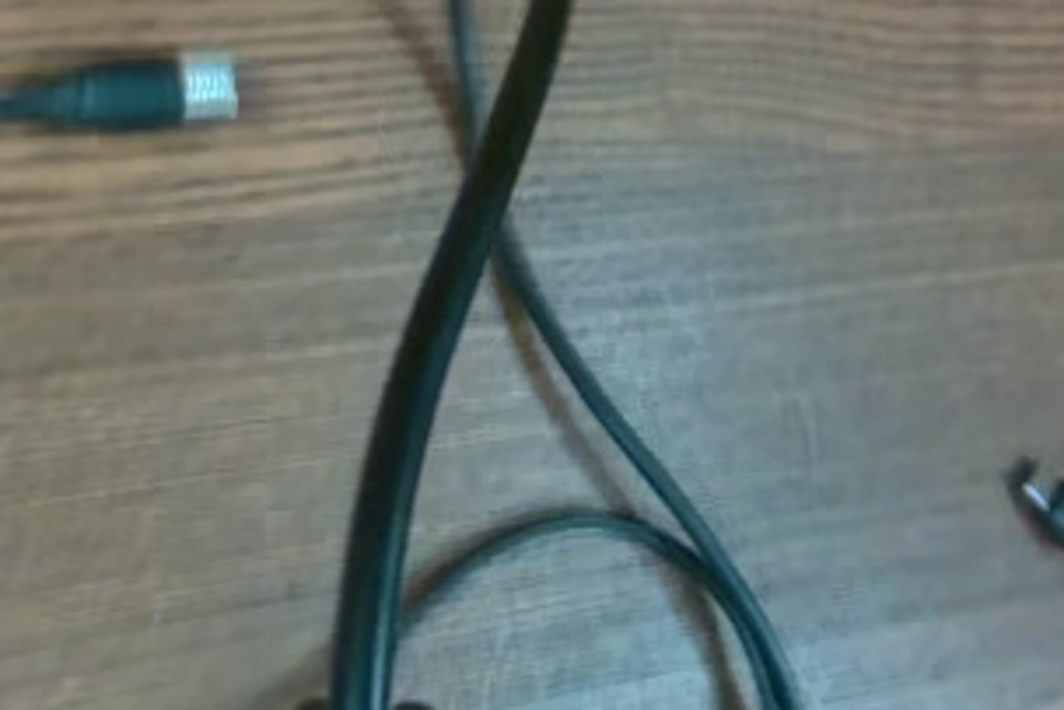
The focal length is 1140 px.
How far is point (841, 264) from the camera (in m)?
0.212
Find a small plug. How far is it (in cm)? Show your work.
Position in the image: (117, 96)
Opposite edges: (23, 105), (235, 85)
Size in the image = √((235 - 23)² + (105 - 85)²) = 213 px
Actual size ≈ 3.0 cm
Depth = focal length · actual size / size in the image = 1140 · 3.0 / 213 = 16.1 cm
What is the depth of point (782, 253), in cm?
20.7
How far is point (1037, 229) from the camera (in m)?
0.231
